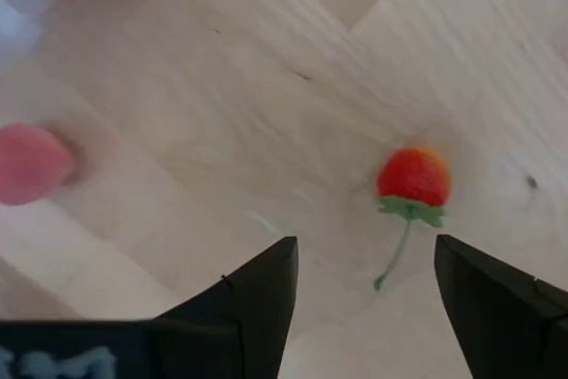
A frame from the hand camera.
The strawberry near (413,177), the watermelon ball near (35,164): which is nearer to the fingertips?
Answer:
The strawberry
